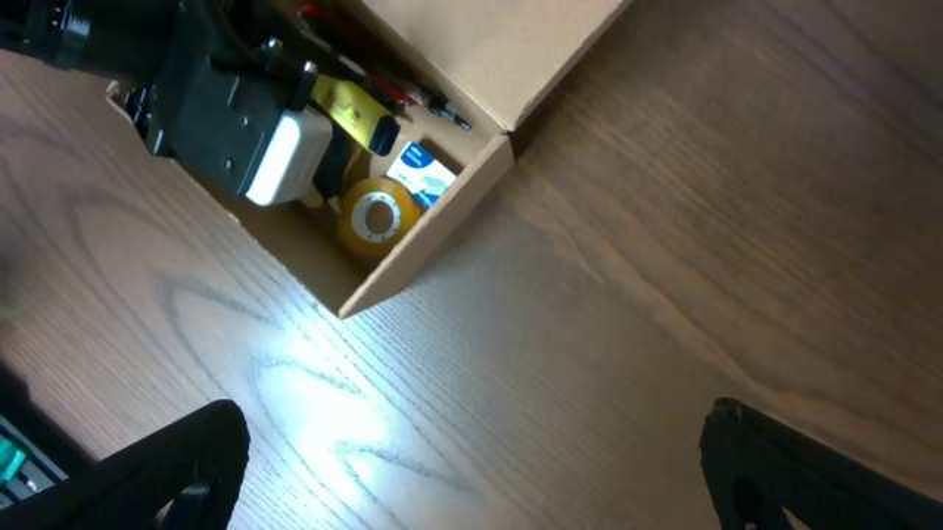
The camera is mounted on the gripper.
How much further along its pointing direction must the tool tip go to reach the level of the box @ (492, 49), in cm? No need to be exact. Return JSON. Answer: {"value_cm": 19}
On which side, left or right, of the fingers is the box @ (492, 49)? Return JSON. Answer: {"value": "right"}
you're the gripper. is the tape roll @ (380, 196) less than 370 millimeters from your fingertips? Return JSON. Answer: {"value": true}
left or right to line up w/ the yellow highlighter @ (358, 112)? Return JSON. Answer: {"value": "left"}
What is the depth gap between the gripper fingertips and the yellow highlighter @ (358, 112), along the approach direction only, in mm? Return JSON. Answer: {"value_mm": 211}
